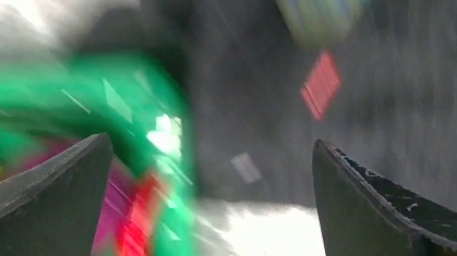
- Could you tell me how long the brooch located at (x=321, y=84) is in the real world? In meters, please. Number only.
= 0.034
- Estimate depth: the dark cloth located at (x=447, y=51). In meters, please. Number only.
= 0.257
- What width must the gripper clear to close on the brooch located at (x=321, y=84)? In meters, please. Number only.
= 0.019
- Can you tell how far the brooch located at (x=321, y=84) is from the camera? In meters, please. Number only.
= 0.264
